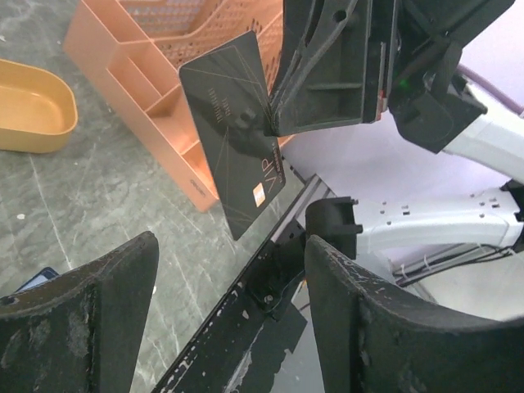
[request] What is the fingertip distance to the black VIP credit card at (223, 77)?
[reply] About 6.8 centimeters.
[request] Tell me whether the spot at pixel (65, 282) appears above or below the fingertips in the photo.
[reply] Below.
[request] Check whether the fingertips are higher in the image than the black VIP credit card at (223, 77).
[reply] No.
